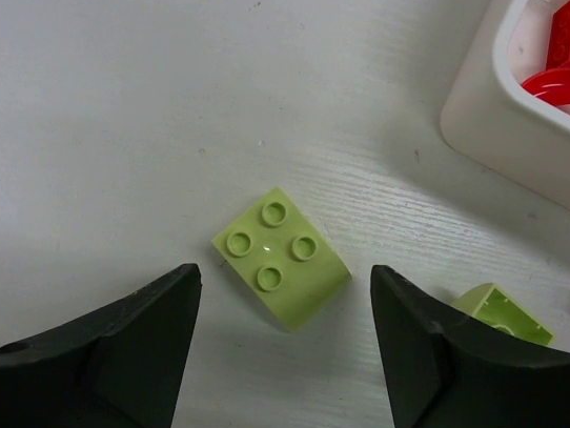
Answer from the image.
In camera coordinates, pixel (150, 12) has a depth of 17.5 cm.
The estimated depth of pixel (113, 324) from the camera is 9.0 cm.
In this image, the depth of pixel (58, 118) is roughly 16.8 cm.
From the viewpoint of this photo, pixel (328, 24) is 17.8 cm away.
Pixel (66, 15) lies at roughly 17.3 cm from the camera.
